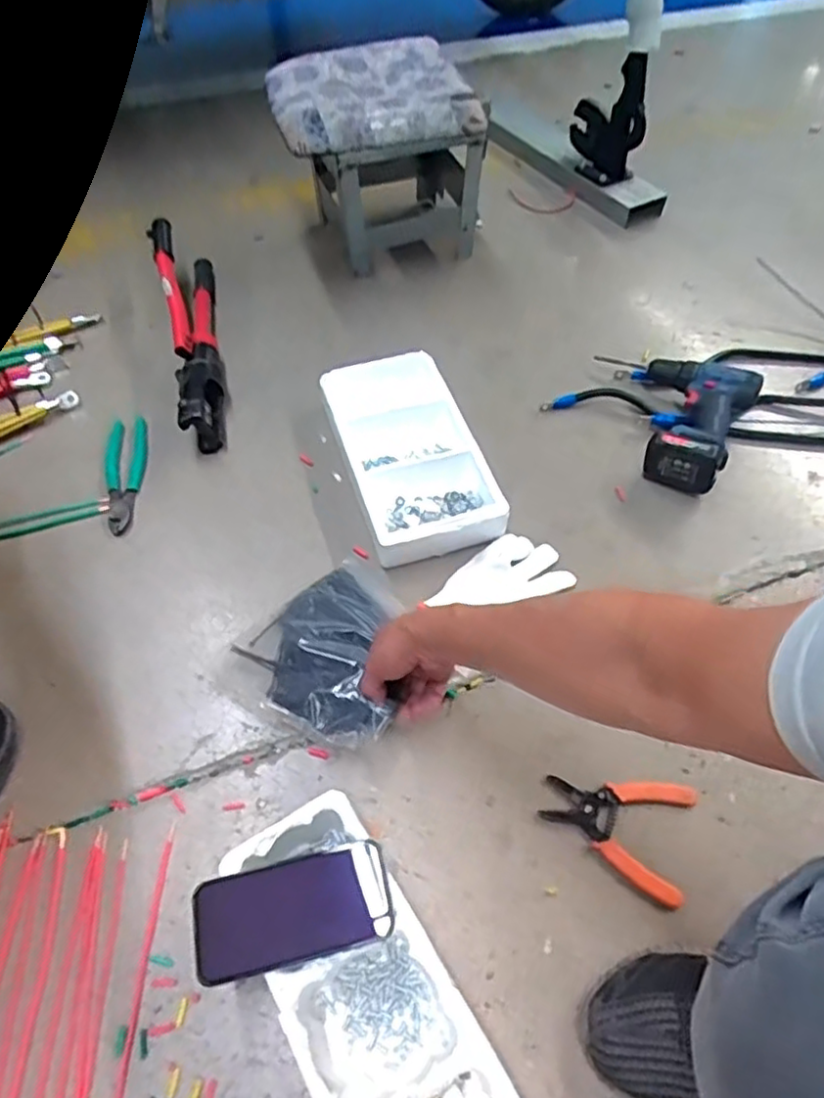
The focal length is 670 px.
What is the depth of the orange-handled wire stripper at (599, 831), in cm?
67.1
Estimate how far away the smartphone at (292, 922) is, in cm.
55.5
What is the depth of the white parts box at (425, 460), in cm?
92.1
